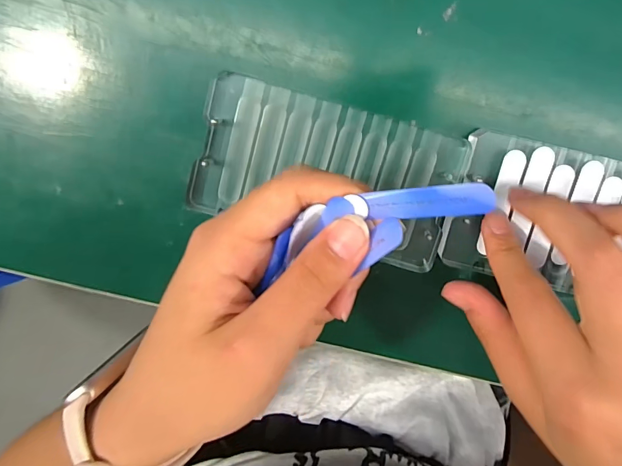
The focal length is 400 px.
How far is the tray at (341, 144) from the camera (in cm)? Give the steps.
Opposite edges: (205, 110), (461, 180)
Physical size ~ 12.9 cm
Size in the image = sqrt((461 - 205)**2 + (180 - 110)**2) = 265 px
Distance = focal length * physical size / size in the image = 400 * 12.9 / 265 = 19.5 cm
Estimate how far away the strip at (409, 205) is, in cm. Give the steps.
Opposite edges: (325, 210), (496, 197)
Physical size ~ 5.6 cm
Size in the image = sqrt((496 - 325)**2 + (210 - 197)**2) = 171 px
Distance = focal length * physical size / size in the image = 400 * 5.6 / 171 = 13.1 cm
